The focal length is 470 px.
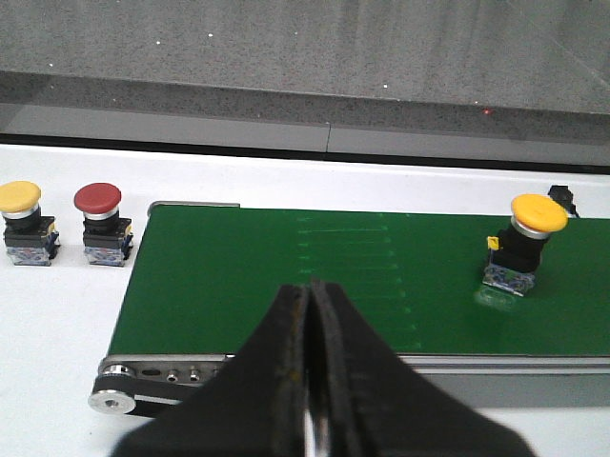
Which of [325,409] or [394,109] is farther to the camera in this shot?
[394,109]

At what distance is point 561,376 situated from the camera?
1.131 ft

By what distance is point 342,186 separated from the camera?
57.2 centimetres

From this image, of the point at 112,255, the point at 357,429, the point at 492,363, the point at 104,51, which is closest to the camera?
the point at 357,429

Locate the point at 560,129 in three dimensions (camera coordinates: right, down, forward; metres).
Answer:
(0.315, -0.097, 0.583)

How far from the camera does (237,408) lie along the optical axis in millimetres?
64

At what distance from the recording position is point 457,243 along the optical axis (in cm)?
40.9

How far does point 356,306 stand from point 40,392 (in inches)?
9.51

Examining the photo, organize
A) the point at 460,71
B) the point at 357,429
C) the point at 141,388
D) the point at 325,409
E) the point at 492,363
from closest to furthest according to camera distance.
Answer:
the point at 357,429, the point at 325,409, the point at 141,388, the point at 492,363, the point at 460,71

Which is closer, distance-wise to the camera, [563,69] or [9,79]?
[9,79]

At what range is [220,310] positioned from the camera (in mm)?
334

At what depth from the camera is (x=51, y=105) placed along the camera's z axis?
55.2 cm

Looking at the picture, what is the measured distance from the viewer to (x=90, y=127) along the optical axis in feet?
1.887

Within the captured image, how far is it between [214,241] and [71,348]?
141mm

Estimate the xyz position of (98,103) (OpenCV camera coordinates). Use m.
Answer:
(-0.242, -0.122, 0.551)

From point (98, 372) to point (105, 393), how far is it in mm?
19

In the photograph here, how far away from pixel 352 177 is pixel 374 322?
0.908 ft

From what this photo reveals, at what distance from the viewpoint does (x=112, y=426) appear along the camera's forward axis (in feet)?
1.094

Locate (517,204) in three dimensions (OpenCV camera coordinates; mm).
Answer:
(156, -2, 347)

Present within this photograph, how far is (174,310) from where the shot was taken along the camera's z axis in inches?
13.02

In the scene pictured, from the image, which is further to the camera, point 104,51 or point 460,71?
point 460,71

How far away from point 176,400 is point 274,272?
0.378 feet

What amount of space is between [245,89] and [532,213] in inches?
13.30
